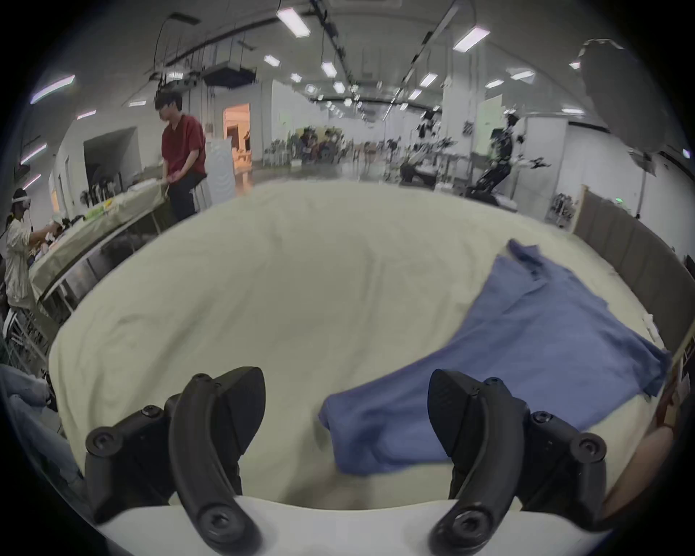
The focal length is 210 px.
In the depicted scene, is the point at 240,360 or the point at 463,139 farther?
the point at 463,139

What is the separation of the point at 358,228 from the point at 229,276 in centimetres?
26.8

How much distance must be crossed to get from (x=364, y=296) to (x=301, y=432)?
163mm

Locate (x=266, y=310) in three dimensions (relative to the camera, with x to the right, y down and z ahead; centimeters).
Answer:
(-9.0, 3.4, 21.5)

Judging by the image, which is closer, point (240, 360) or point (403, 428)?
point (403, 428)

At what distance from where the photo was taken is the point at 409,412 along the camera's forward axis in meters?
0.129

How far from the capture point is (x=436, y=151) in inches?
125.99

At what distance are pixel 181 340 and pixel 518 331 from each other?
38.8 cm

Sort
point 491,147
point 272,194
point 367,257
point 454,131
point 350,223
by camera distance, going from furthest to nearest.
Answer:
point 454,131 > point 491,147 > point 272,194 > point 350,223 > point 367,257

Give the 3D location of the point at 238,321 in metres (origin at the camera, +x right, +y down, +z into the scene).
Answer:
(-0.116, 0.046, 0.197)

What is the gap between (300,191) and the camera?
69.6cm

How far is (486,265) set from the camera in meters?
0.323

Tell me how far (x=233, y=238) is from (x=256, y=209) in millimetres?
201

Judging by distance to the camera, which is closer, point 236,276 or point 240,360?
point 240,360

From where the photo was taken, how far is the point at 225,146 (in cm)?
187.3

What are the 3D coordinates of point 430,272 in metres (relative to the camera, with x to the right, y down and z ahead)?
(0.125, -0.009, 0.293)

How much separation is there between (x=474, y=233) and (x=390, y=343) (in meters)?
0.434

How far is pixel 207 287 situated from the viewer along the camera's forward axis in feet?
0.785

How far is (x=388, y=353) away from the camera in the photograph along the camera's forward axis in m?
0.178

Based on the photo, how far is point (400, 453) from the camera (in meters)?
0.102

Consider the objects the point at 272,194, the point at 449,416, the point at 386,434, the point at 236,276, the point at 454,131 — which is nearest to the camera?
the point at 449,416

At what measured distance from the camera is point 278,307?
22.1cm

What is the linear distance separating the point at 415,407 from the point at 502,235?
0.571 meters
